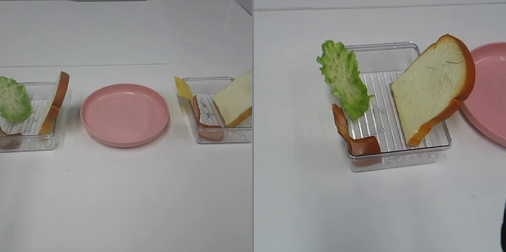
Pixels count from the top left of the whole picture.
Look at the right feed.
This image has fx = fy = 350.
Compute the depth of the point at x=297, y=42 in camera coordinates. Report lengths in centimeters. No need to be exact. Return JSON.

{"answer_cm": 58}

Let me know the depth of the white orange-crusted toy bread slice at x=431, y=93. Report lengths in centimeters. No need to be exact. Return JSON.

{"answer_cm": 45}

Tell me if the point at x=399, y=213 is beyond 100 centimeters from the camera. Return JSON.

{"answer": false}

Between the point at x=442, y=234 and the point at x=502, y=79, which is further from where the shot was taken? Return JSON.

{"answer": "point at x=502, y=79"}

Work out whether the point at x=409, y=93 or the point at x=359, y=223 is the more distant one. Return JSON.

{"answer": "point at x=409, y=93"}

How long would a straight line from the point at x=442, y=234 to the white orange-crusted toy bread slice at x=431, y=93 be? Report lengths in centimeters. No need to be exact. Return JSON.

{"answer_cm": 18}

